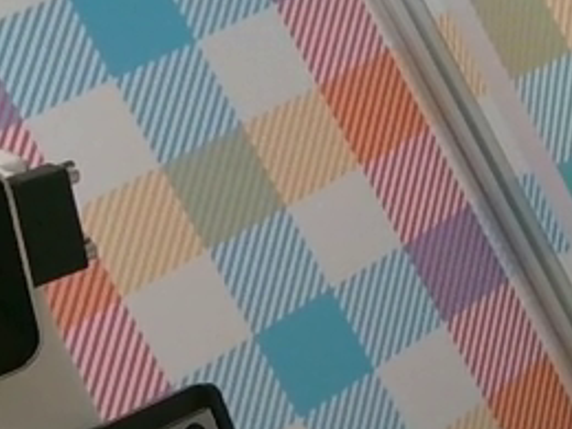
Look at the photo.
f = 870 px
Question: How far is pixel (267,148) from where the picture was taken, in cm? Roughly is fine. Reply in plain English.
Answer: Measured from the camera, pixel (267,148) is 81 cm away.

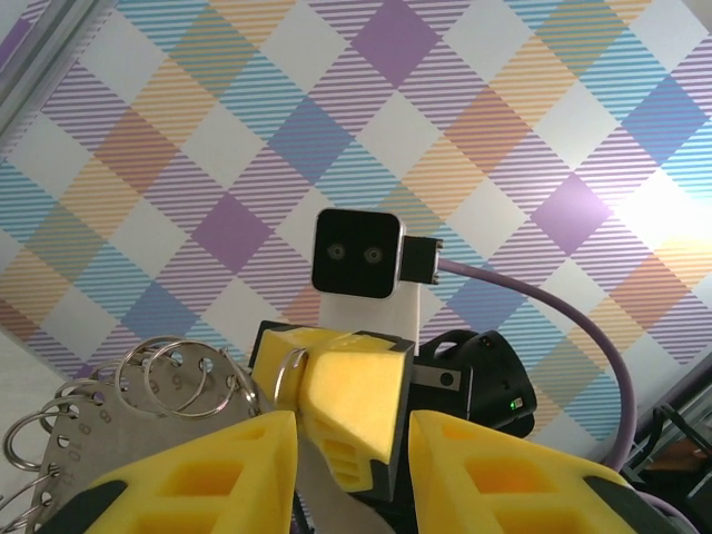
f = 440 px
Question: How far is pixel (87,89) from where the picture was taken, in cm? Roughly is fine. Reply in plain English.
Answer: Measured from the camera, pixel (87,89) is 60 cm away.

